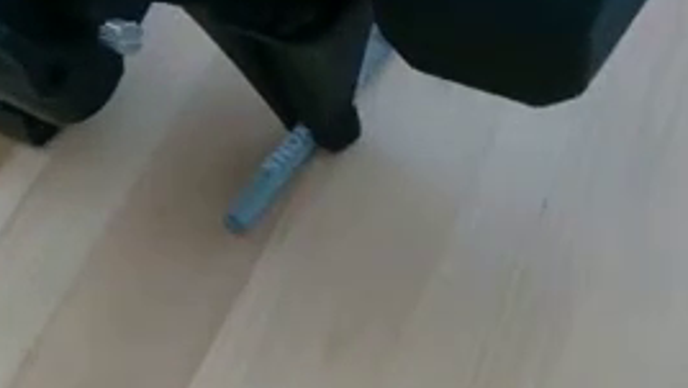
the spot at 350,137 z-depth ... 24 cm.
the spot at 139,165 z-depth ... 25 cm.
the spot at 625,124 z-depth ... 24 cm.
the spot at 560,255 z-depth ... 22 cm.
the spot at 373,142 z-depth ... 25 cm.
the spot at 157,276 z-depth ... 23 cm.
